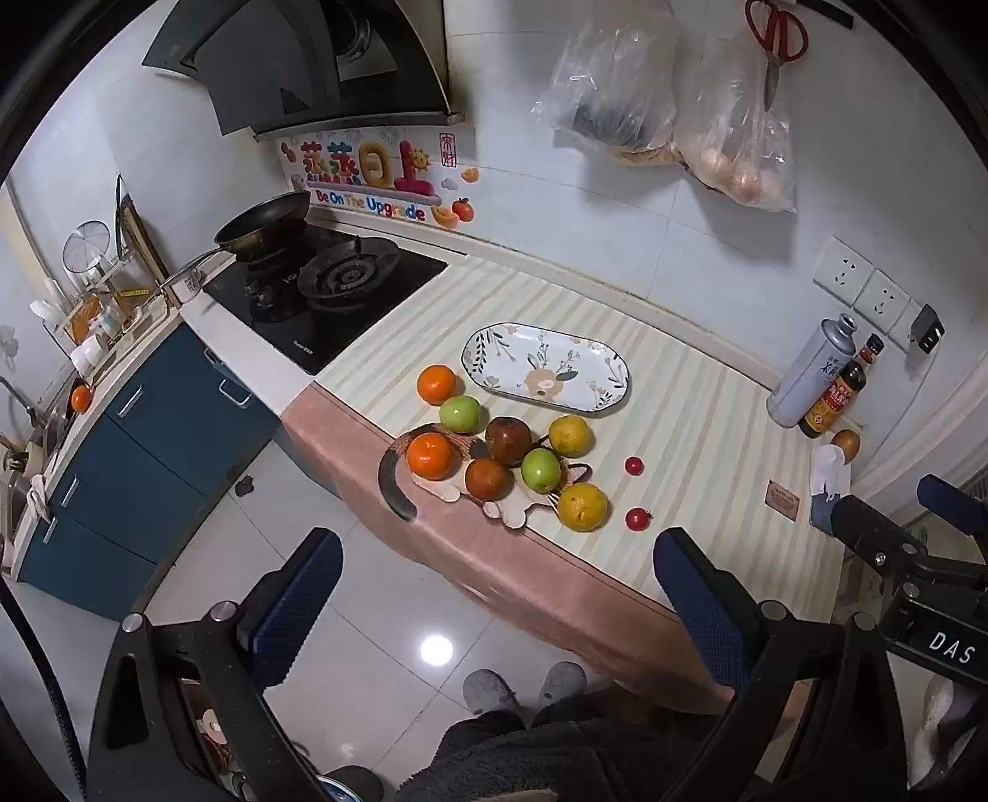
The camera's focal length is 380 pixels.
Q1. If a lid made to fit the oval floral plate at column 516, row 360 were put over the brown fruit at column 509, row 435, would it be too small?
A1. No

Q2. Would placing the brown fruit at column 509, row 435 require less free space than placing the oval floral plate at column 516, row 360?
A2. Yes

